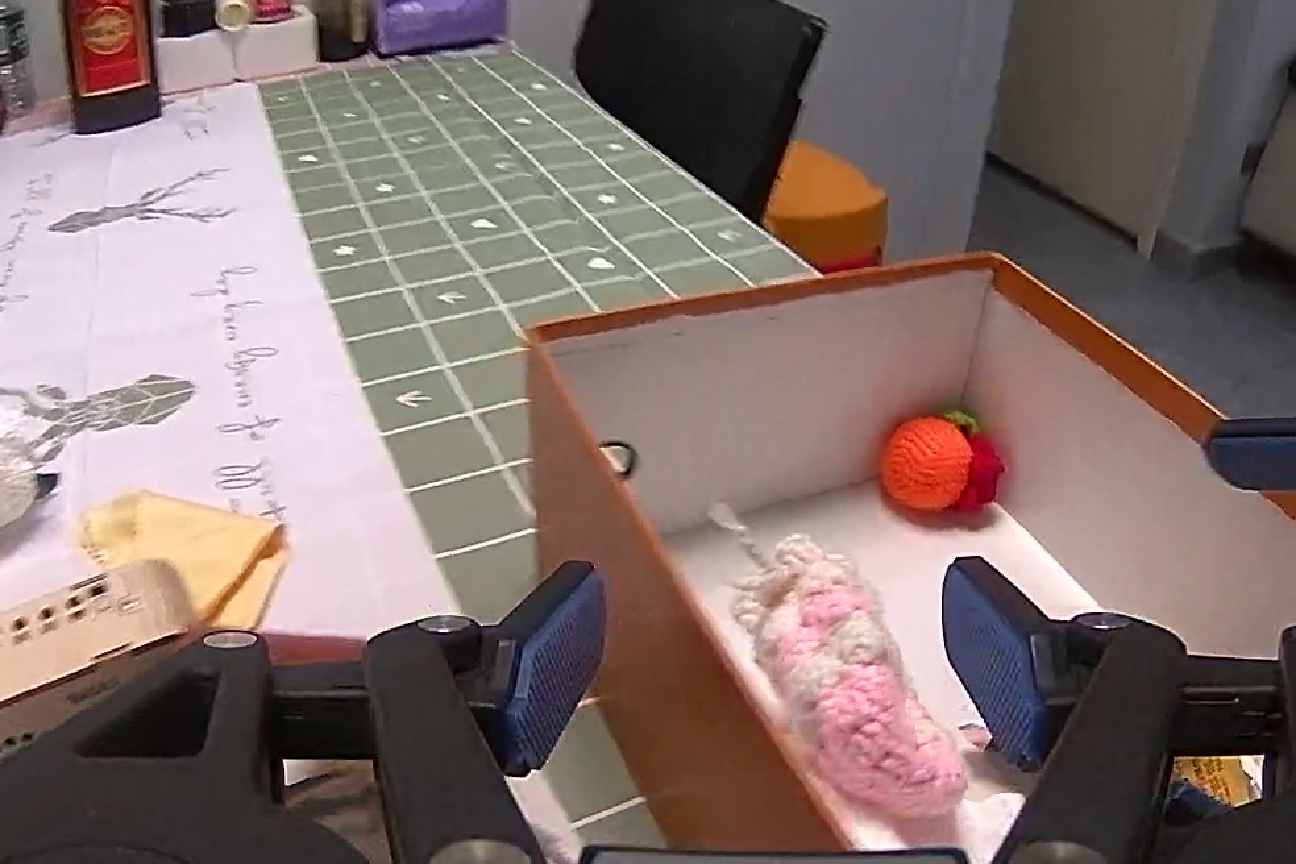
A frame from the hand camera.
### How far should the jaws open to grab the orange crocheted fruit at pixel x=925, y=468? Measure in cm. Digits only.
3.9

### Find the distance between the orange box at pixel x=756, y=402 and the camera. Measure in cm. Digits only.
39.7

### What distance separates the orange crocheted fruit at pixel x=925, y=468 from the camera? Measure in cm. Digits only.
42.5

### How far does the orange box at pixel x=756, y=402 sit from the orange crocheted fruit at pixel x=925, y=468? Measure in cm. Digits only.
8.4

